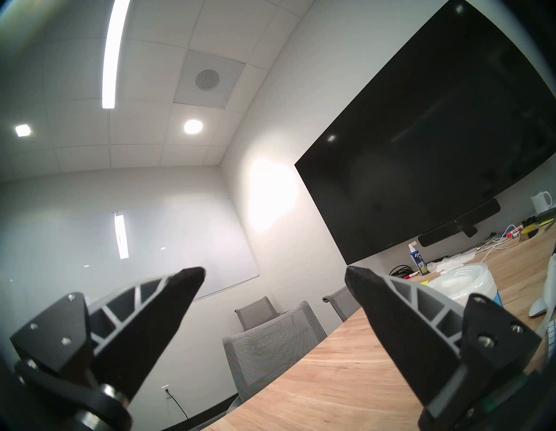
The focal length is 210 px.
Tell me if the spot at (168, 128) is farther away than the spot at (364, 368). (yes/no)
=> yes
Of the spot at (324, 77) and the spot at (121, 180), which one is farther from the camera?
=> spot at (121, 180)
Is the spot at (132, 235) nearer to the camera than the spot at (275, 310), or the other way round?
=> spot at (132, 235)
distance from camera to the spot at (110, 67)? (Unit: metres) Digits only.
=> 1.29
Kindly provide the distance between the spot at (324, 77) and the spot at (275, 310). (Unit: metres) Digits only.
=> 2.57
